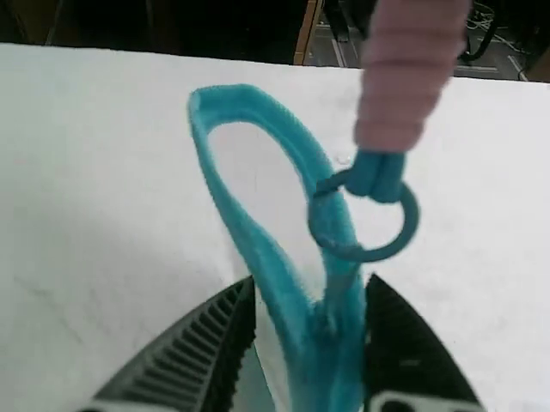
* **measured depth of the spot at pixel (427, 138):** 42 cm.
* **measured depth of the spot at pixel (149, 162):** 38 cm.
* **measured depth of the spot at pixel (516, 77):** 182 cm.
